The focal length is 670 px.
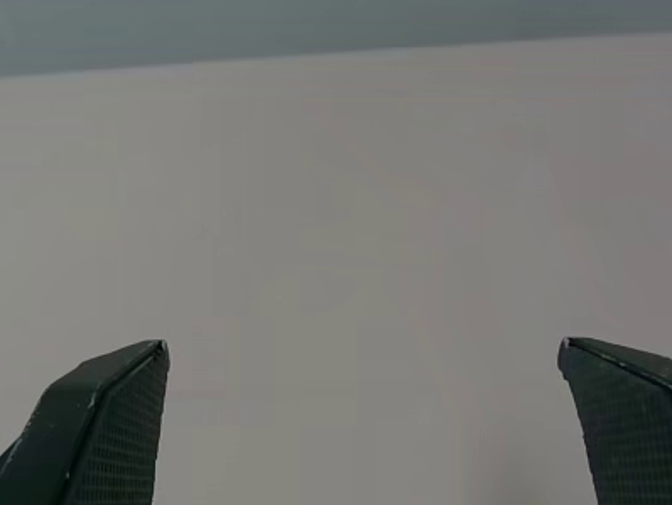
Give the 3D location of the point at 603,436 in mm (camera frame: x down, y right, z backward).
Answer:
(25, 36, -89)

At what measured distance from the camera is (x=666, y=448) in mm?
75

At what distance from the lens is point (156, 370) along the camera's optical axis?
93 mm

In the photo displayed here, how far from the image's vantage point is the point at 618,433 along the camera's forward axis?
0.278 feet

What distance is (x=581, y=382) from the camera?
97mm

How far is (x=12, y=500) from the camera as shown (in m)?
0.06

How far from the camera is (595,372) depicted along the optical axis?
9.3 cm

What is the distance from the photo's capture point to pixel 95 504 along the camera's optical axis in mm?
65

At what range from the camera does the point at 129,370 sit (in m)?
0.08

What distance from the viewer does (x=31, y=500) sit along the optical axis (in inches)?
2.29
